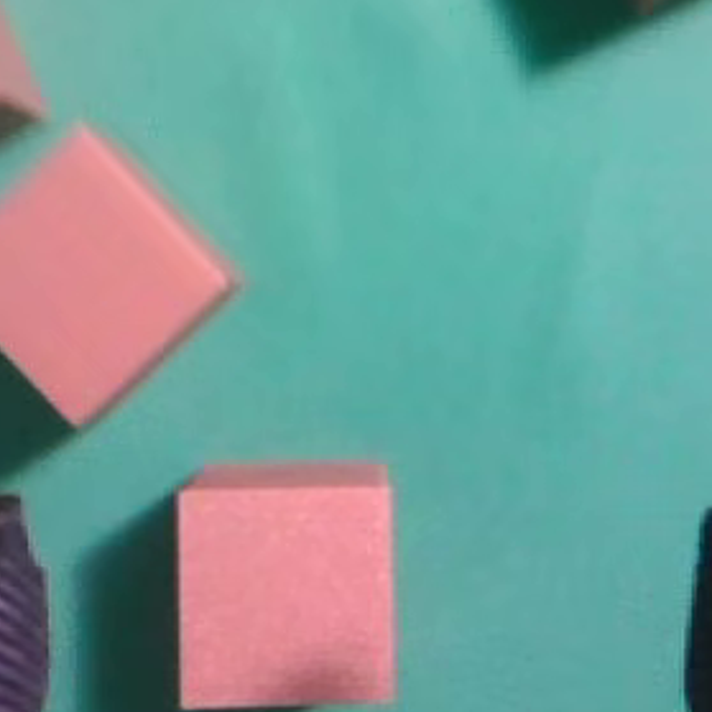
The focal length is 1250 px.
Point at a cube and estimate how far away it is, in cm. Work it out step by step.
Pixel: (284, 542)
Edge pixels: (181, 588), (392, 583)
Apparent span = sqrt((392 - 181)^2 + (588 - 583)^2) = 211 px
Actual span ≈ 3.0 cm
Depth = focal length * actual span / apparent span = 1250 * 3.0 / 211 = 17.8 cm
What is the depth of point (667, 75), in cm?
20.6
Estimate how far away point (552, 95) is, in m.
0.206
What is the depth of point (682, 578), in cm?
20.7
